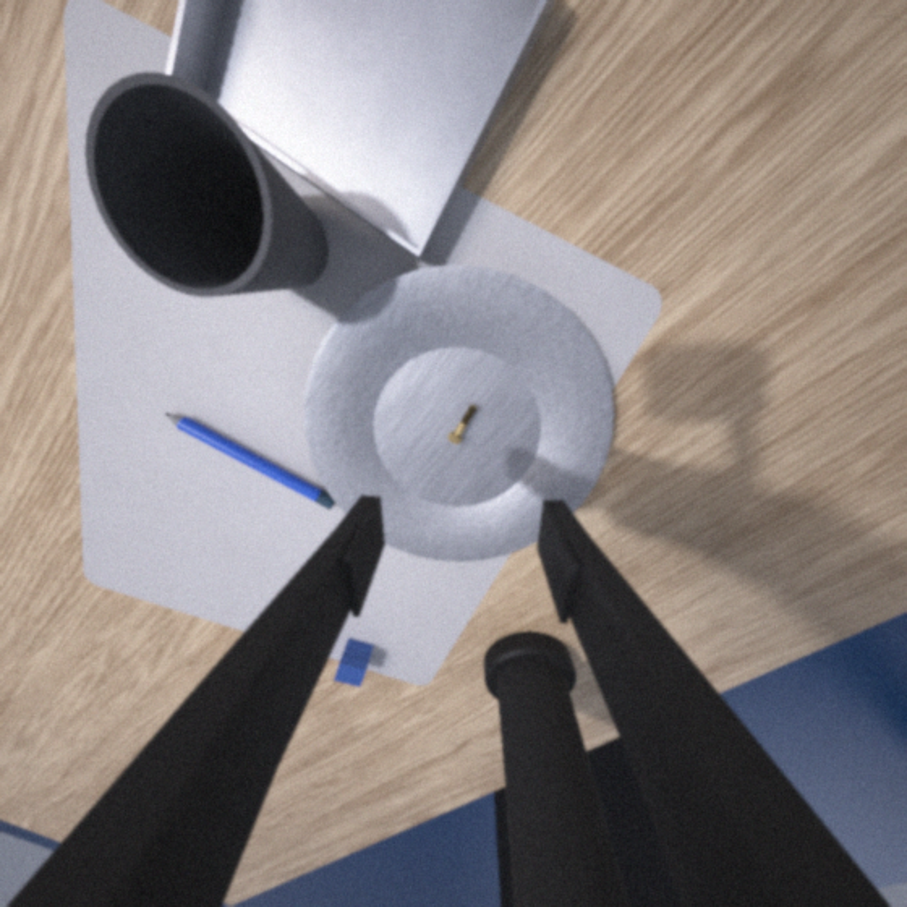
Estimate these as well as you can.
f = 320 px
Query: Give the fingertip-relative position of the plate seen at (423,392), gripper frame. No need to be exact. Tell me briefly.
Result: Estimate: 28mm left, 25mm up and 119mm forward.
Query: How far ahead of the fingertips, along the approach axis, is pixel (266,522)? No need to be exact. Tell me briefly.
Result: Roughly 123mm ahead of the tips.
Query: Find the gripper-frame vertical offset from the pointing axis to the tray seen at (365,93). No need to be exact. Tell me briefly.
Result: Target offset 181mm up.
Query: Is the cup seen at (196,193) to the gripper's left or to its right? Tell me briefly.
Result: Left.
Query: How far ahead of the fingertips is the cup seen at (196,193), measured along the gripper's pointing direction? No need to be exact. Answer in a sentence.
Result: I'd say 84mm.
Query: how far is the hand from the block seen at (353,663) at the finger tips
No need to be exact. Tell me briefly.
Result: 271mm in a straight line.
Query: how far till the fingertips are even with pixel (729,302)
No need to be exact. Tell me briefly.
Result: Close to 124mm.
Query: How far is the tray seen at (365,93) displaced sideways from the gripper fingers? No need to be exact. Tell me briefly.
Result: Estimate: 53mm left.
